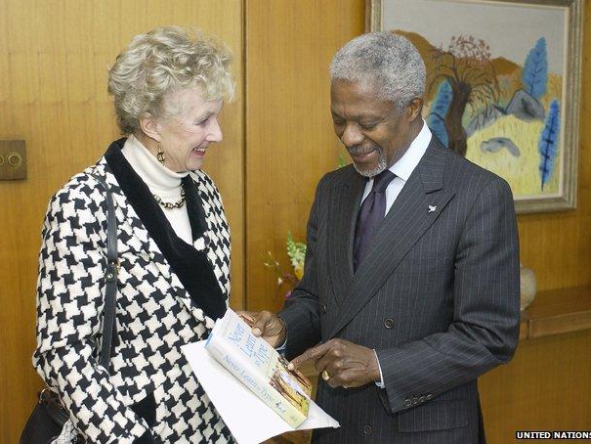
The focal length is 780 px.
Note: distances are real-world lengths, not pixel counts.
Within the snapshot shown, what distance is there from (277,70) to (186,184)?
1.05 m

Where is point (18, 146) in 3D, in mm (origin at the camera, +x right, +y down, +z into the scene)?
(-919, -251, 2581)

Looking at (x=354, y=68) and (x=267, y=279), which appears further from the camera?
(x=267, y=279)

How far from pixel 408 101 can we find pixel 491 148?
1.81m

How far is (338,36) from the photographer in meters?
3.19

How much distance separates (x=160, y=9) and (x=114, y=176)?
105 centimetres

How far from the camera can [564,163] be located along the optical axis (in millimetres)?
3839

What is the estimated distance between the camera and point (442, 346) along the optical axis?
189 cm

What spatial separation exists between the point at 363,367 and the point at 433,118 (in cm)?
180

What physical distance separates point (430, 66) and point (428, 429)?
1862 millimetres

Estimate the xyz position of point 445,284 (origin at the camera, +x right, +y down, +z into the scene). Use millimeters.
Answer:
(375, 154, 1941)

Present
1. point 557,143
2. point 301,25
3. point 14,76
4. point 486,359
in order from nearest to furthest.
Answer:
point 486,359
point 14,76
point 301,25
point 557,143

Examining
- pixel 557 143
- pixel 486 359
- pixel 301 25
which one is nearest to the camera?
pixel 486 359

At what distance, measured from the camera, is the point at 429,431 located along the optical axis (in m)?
1.97

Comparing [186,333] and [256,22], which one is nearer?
[186,333]

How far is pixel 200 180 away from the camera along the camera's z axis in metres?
2.29

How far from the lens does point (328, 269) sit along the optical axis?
6.93 feet

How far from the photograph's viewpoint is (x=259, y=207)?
3125 millimetres

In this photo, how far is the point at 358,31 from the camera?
3.24m

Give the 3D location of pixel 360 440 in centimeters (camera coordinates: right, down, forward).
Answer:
(17, 57, 203)

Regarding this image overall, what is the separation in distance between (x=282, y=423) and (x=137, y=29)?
5.19 feet

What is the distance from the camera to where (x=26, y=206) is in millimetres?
2644

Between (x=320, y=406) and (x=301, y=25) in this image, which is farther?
(x=301, y=25)
